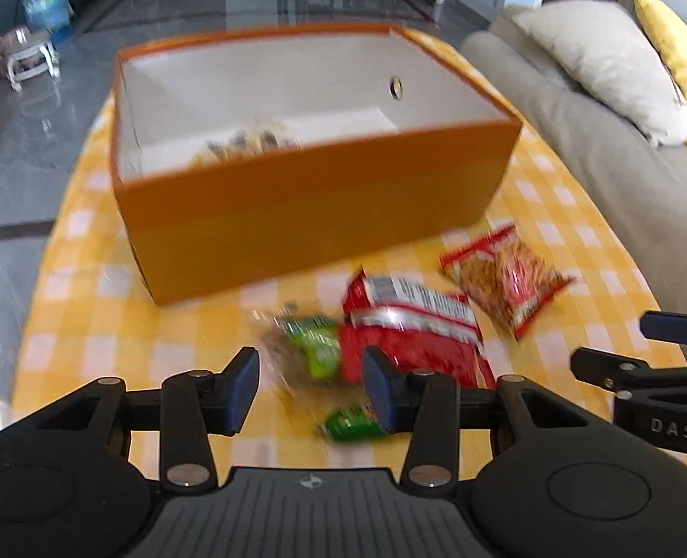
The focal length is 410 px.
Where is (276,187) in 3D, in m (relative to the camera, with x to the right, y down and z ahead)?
(-0.039, -0.053, 0.232)

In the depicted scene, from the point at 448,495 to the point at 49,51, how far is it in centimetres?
208.6

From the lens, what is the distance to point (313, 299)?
296mm

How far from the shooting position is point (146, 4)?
197.0cm

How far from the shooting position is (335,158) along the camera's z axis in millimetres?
235

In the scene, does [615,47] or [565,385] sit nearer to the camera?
[565,385]

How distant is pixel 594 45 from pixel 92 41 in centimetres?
216.4

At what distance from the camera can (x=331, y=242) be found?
29.4cm

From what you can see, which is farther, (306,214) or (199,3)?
(199,3)

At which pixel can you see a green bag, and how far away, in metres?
(314, 345), 0.230 metres

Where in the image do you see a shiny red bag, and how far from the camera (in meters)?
[411, 331], 0.242 meters

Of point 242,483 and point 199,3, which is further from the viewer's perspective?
point 199,3

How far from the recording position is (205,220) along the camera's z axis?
22.9 centimetres

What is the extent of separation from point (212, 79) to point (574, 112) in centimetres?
63.1

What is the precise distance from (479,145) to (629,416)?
213 mm

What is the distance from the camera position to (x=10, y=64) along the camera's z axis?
113.3 centimetres

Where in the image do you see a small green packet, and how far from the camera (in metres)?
(353, 423), 0.225 metres

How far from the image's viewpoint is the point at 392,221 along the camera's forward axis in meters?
0.306

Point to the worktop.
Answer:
[88, 331]

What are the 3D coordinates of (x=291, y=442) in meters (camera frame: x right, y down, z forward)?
(-0.030, 0.098, 0.232)

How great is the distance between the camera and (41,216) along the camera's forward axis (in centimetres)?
81.9
